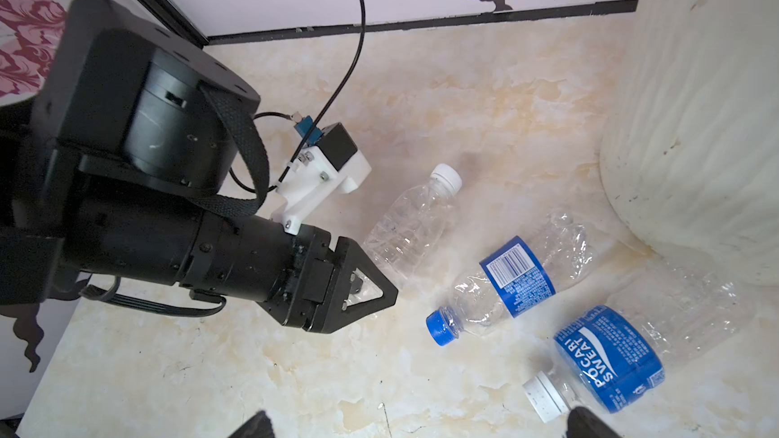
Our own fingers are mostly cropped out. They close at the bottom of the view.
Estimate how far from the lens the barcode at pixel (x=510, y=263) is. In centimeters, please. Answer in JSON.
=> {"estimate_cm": 25.6}
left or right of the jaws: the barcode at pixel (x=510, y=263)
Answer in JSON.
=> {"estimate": "right"}
